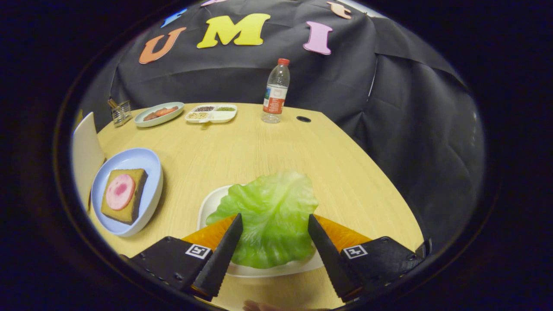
Does the leafy greens located at <268, 216> appear closer to the camera than pixel <259, 113> in this picture? Yes or no? -> yes
Can you estimate how far pixel <185, 220> is from pixel <331, 185> in inches? Leave out the unit. -> 9.8
Distance from camera to pixel <254, 136>: does it exceed 30 in? Yes or no? -> no
Which is nearest the camera out of pixel <314, 233> and pixel <331, 185>? -> pixel <314, 233>
In this picture, how far from the camera is pixel <340, 72> in inches? Leave out the unit. -> 23.5
